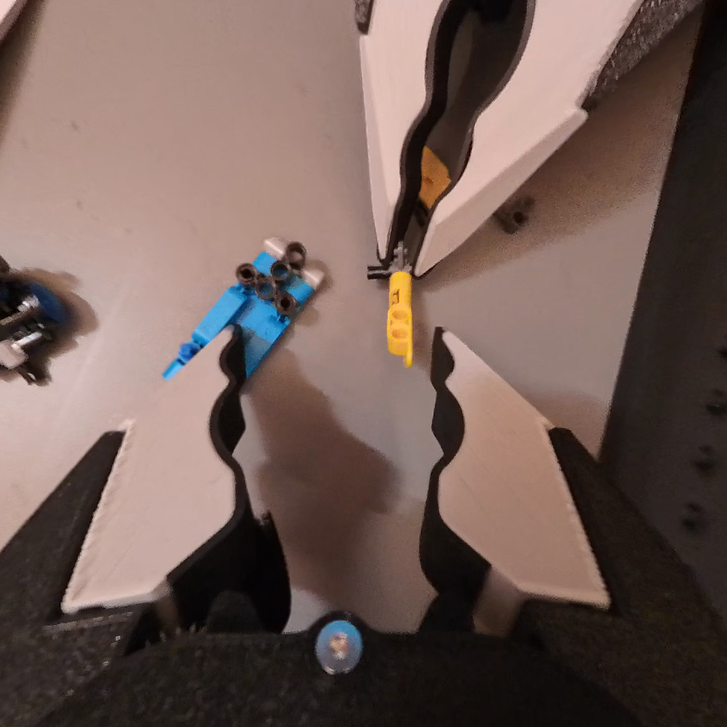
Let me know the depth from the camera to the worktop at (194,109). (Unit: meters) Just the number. 0.158
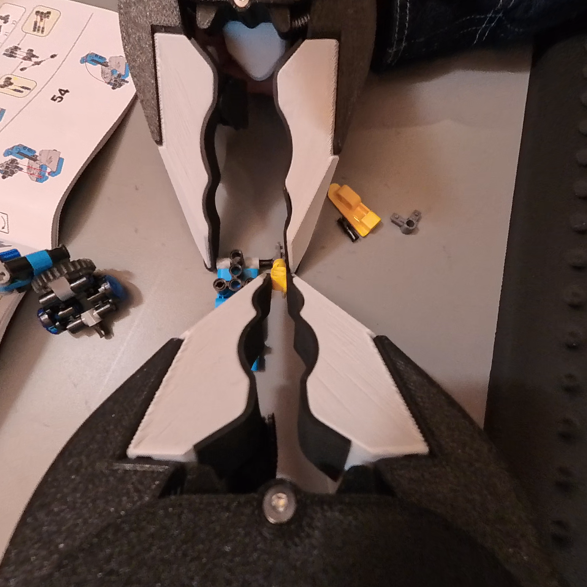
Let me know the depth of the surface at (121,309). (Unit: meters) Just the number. 0.169
